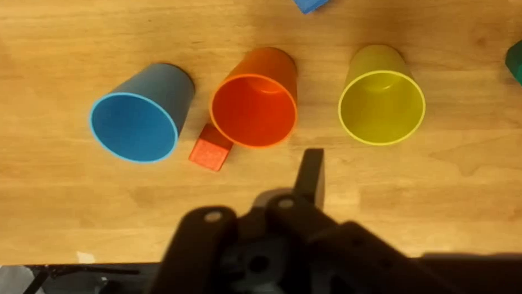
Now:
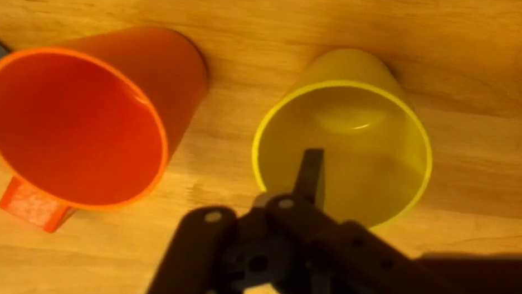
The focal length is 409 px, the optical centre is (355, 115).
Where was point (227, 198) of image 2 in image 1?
[311, 140]
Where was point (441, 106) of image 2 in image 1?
[432, 68]
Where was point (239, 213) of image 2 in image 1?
[319, 148]
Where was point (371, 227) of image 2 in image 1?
[399, 137]
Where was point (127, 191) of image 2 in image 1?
[276, 136]
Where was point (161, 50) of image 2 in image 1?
[278, 63]
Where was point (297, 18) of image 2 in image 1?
[343, 31]
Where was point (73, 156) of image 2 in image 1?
[244, 123]
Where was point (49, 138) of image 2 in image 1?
[233, 115]
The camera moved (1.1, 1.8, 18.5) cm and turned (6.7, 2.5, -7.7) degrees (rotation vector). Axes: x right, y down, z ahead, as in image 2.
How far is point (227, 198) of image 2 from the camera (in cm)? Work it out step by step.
In image 1: (311, 140)
Lens distortion: small
Corrected for the turn = (311, 140) rotated by (-6.7, -2.5, 7.7) degrees = (286, 181)
Shift in x = 286 - 227 = 59 px
Pixels from centre = 286 - 355 = -69 px
Depth = (focal length * move right - pixels from centre * move ahead) / shift = (409 * 1.1 - (-69) * 18.5) / 59 = (449.9 - (-1276.5)) / 59 = 1726.4 / 59 = 29.3 cm
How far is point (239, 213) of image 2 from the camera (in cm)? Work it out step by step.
In image 1: (319, 148)
Lens distortion: small
Corrected for the turn = (319, 148) rotated by (-6.7, -2.5, 7.7) degrees = (293, 190)
Shift in x = 293 - 239 = 54 px
Pixels from centre = 293 - 355 = -62 px
Depth = (focal length * move right - pixels from centre * move ahead) / shift = (409 * 1.1 - (-62) * 18.5) / 54 = (449.9 - (-1147)) / 54 = 1596.9 / 54 = 29.6 cm
